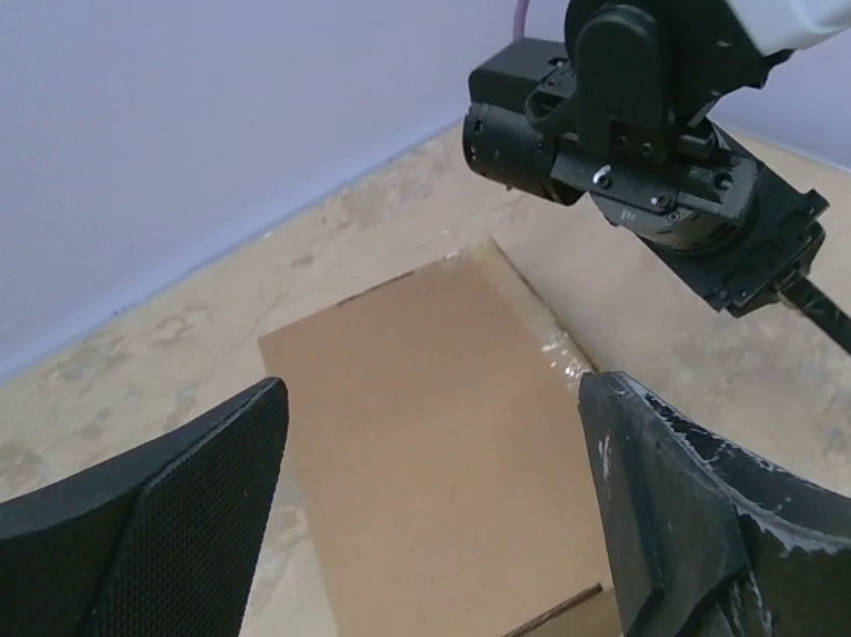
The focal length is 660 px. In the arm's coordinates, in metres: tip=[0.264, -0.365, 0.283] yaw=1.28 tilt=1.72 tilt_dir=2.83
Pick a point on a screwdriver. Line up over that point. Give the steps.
Screwdriver: at (799, 291)
Going straight down, the gripper lands: below the picture
Gap right in the picture: about 0.159 m
Gap up in the picture: about 0.173 m
Picture right, in the arm's axes = (cos(yaw), sin(yaw)) = (cos(1.28), sin(1.28)) = (0.287, 0.958)
Picture up, in the arm's axes = (-sin(yaw), cos(yaw)) = (-0.958, 0.287)
Move = gap right * picture right + gap up * picture up = 0.159 * (0.287, 0.958) + 0.173 * (-0.958, 0.287) = (-0.120, 0.202) m
New position = tip + move = (0.264, -0.365) + (-0.120, 0.202) = (0.144, -0.163) m
Length of the move = sqrt((-0.120)^2 + 0.202^2) = 0.235 m
Lined up already (within 0.02 m)? 0.235 >= 0.02, so no
